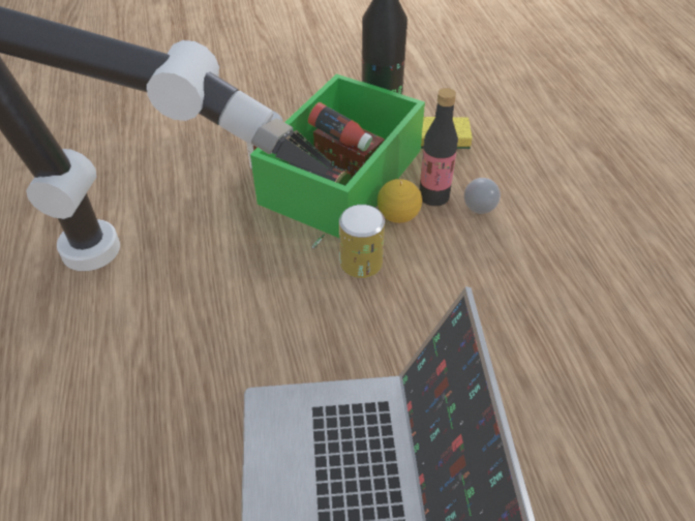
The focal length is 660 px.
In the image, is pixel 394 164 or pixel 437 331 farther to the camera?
pixel 394 164

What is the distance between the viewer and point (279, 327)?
105.8 cm

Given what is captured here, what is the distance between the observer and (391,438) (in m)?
0.91

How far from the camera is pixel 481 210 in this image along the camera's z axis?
1.20m

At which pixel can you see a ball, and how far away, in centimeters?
[482, 195], 118.4 centimeters

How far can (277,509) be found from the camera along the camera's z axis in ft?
2.79

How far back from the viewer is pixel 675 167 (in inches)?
51.95

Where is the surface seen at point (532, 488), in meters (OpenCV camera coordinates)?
(0.247, 0.305, 0.877)

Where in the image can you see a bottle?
(440, 152)

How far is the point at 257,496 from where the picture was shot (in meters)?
0.86

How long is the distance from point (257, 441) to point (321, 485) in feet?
0.36

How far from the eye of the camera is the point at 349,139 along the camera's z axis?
3.988 ft

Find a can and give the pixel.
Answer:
(361, 241)

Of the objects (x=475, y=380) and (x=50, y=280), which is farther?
(x=50, y=280)

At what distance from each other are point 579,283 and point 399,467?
466 millimetres

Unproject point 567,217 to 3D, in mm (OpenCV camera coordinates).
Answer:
(411, -80, 1225)

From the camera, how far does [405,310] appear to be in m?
1.08

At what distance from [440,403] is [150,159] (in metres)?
0.82

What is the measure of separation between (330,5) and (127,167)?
2.578 ft

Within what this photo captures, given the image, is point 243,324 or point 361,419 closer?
point 361,419
